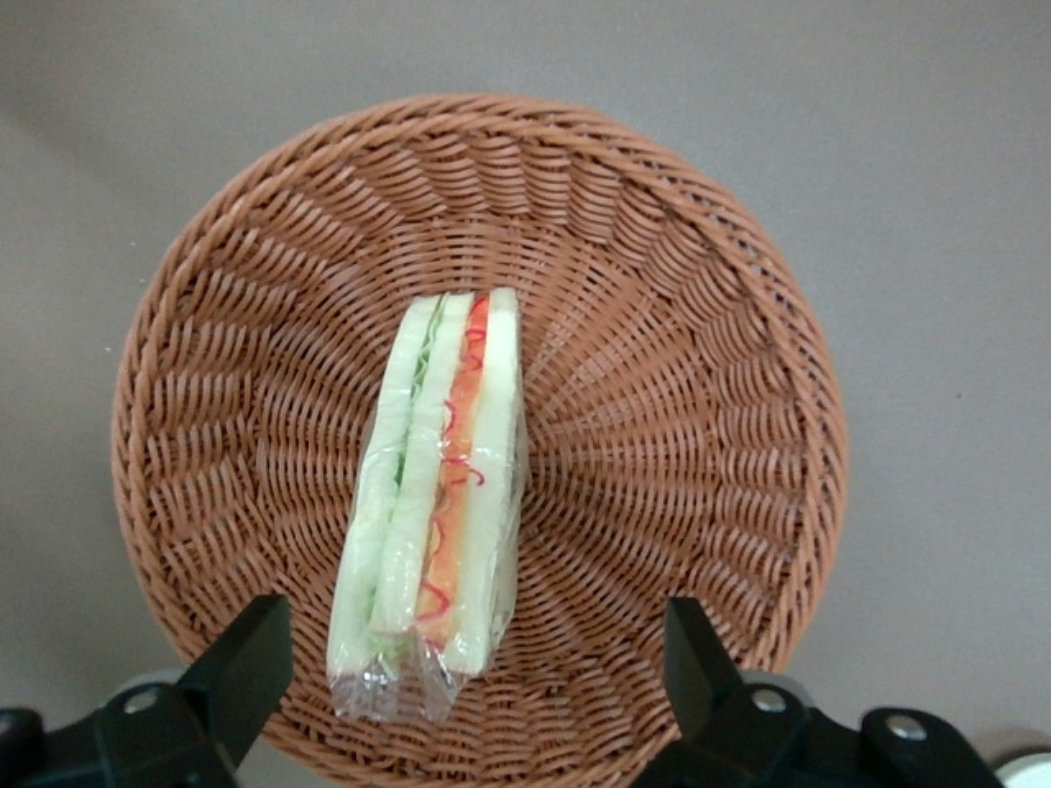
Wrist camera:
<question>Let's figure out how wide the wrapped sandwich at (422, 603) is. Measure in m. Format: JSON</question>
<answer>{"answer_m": 0.055}</answer>
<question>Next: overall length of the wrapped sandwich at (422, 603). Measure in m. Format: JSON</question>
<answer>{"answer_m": 0.155}</answer>
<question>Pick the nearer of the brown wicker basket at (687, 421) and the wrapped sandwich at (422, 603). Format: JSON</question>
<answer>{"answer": "wrapped sandwich"}</answer>
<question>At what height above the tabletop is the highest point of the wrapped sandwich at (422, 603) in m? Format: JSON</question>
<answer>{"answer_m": 0.133}</answer>
